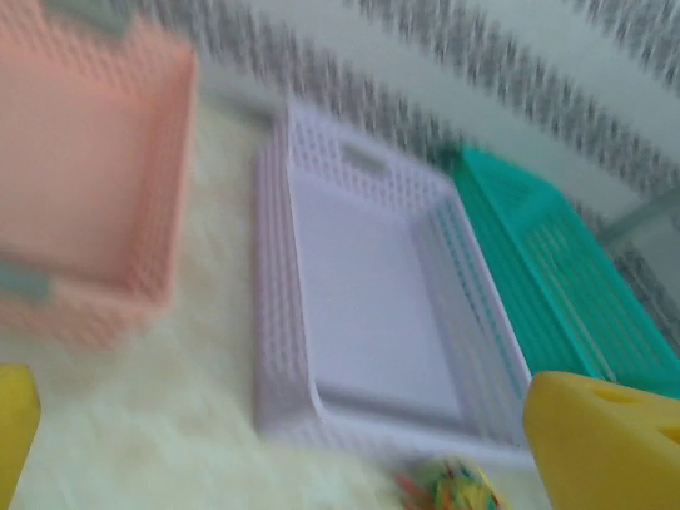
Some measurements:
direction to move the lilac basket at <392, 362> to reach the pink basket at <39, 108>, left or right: left
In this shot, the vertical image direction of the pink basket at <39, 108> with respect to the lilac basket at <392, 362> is up.
